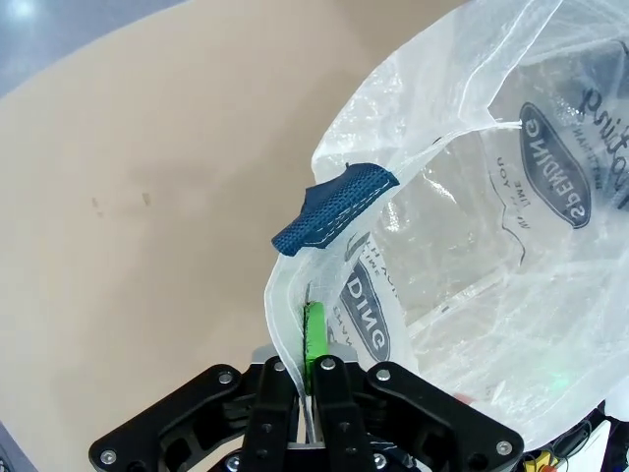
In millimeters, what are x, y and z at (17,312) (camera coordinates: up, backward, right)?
(-85, -314, -357)

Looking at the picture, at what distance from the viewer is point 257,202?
0.354 m

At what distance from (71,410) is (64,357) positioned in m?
0.079

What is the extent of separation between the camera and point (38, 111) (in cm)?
29.4

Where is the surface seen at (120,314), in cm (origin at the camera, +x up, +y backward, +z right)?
(-7.9, -34.2, -21.0)

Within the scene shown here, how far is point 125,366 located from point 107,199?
187 mm

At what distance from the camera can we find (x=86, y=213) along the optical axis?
32.2 centimetres

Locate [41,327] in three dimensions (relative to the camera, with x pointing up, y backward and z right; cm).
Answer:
(-10.2, -32.4, -32.1)

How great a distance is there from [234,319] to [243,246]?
0.259 feet

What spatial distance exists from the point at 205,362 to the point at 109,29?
0.389m

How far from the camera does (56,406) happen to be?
336 mm

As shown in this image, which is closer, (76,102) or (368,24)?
(76,102)

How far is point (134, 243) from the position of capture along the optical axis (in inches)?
13.24

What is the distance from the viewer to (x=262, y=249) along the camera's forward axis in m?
0.362

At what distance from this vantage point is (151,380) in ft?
1.170

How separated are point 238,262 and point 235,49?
0.223 metres

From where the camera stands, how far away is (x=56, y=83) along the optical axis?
0.294 m

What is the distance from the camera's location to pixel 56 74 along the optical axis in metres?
0.292

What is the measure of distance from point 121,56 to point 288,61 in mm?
183
